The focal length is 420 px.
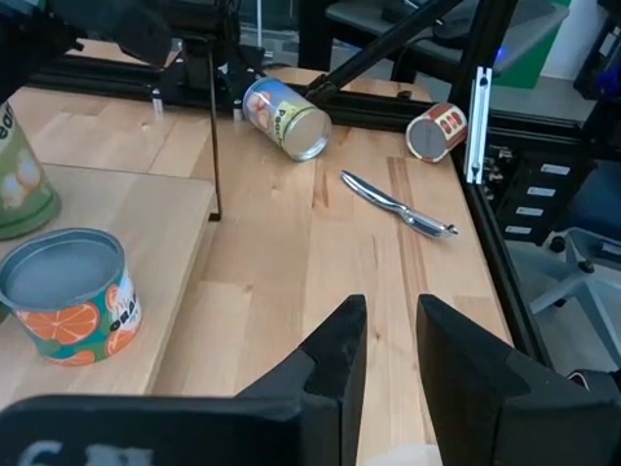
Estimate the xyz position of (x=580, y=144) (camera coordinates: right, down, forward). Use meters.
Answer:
(0.414, -0.136, 0.603)

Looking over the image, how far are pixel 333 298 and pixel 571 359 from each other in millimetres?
1309

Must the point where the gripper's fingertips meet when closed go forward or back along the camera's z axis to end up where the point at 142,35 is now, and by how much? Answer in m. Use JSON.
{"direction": "forward", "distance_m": 0.151}

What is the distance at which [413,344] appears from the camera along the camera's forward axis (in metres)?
0.350

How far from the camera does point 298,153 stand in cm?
52.7

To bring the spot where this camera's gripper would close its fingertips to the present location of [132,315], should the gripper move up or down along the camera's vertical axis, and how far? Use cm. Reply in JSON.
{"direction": "down", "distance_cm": 3.3}

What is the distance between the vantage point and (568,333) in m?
1.382

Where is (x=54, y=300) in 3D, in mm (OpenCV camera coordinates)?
(-140, 38, 244)

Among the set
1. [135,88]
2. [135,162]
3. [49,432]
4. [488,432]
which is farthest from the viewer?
[135,88]

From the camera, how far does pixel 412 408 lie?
0.308m

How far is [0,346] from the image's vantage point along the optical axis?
0.905 feet

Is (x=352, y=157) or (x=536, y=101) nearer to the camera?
(x=352, y=157)

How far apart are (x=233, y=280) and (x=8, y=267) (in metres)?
0.172

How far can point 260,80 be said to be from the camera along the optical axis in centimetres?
55.6

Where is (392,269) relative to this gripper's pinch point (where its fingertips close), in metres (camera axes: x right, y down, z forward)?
(0.062, 0.017, 0.305)

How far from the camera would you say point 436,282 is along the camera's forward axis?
0.404 metres

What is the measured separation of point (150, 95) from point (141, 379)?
0.428m

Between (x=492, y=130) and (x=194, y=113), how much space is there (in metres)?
0.435

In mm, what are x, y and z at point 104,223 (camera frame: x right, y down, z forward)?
(-169, -8, 362)

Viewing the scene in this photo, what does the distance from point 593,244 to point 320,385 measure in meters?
1.254

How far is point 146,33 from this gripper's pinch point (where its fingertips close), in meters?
0.238

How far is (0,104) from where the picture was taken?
11.28 inches

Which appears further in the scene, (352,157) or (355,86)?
(355,86)

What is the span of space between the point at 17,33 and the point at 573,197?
72.7 cm

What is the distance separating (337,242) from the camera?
0.435 metres

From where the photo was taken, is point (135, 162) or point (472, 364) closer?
point (472, 364)

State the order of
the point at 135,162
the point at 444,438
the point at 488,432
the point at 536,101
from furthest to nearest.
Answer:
the point at 536,101 > the point at 135,162 > the point at 444,438 > the point at 488,432
